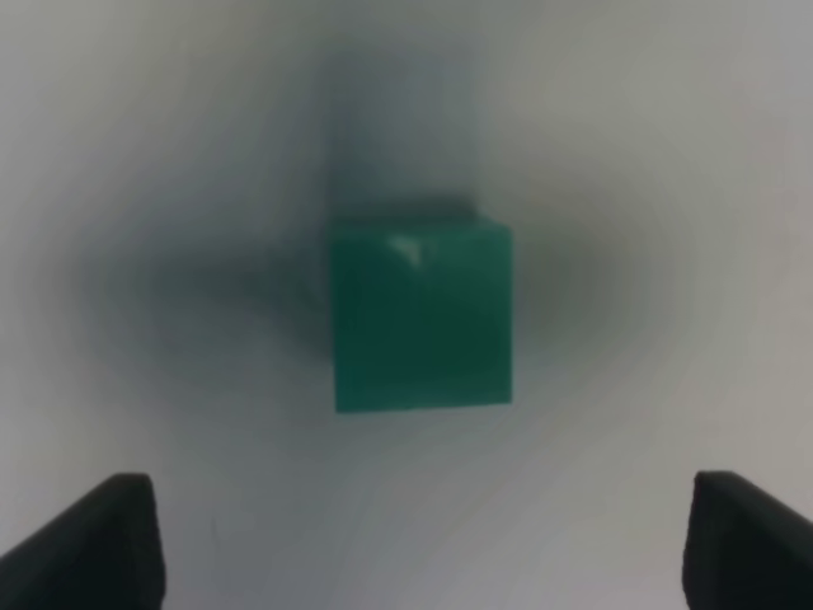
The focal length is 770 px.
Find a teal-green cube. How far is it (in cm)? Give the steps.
Location: (419, 289)
Edge pixels: (420, 221), (424, 406)
Size in pixels = √((424 - 420)² + (406 - 221)²) = 185 px
Real size ≈ 4.6 cm
Depth = focal length × real size / size in pixels = 770 × 4.6 / 185 = 19.1 cm
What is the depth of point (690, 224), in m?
0.23
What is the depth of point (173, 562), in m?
0.24
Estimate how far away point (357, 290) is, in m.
0.18
